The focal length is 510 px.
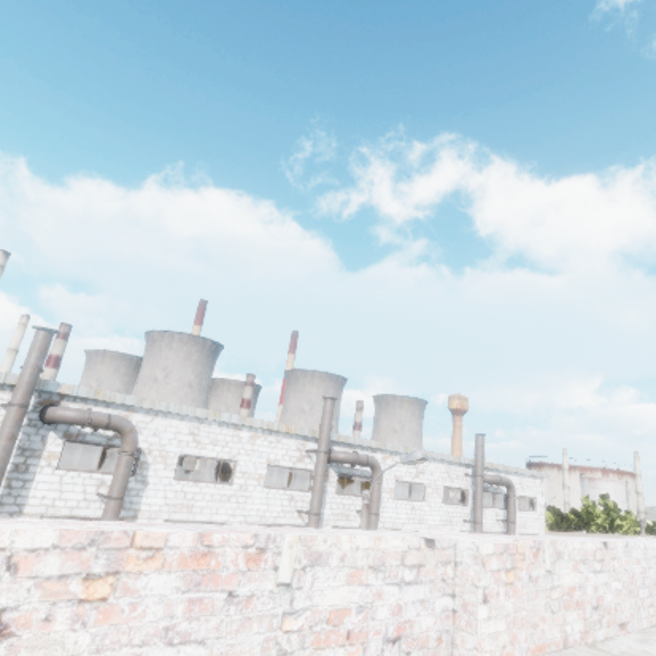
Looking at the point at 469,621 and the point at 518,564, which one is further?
the point at 518,564

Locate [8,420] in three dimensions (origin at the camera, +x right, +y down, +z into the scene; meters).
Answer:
(-10.40, 2.91, 18.04)

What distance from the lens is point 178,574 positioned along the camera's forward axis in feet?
8.10

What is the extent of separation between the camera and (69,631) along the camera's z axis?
7.17ft

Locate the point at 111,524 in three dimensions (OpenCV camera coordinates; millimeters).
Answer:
(-950, 864, 2477)

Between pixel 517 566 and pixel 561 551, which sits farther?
pixel 561 551

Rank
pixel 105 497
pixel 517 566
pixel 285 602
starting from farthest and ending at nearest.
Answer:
pixel 105 497
pixel 517 566
pixel 285 602

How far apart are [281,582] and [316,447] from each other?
25.2 meters

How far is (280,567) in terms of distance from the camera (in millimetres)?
2800

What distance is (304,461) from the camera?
2689 centimetres

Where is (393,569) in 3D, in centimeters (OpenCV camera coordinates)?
(42, 146, 330)

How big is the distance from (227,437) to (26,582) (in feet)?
74.8

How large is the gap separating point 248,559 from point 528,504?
1751 inches

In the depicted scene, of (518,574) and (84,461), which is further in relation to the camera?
(84,461)

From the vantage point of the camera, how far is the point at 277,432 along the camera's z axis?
26.1 meters

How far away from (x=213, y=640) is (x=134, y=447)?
19.4m

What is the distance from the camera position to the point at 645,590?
18.5 feet

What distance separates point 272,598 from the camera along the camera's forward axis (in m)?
2.75

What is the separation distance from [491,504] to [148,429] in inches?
1285

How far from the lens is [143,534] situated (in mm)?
2387

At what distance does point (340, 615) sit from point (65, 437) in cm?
1984

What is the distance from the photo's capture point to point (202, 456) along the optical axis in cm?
2358

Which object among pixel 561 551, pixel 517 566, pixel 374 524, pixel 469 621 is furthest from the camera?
pixel 374 524
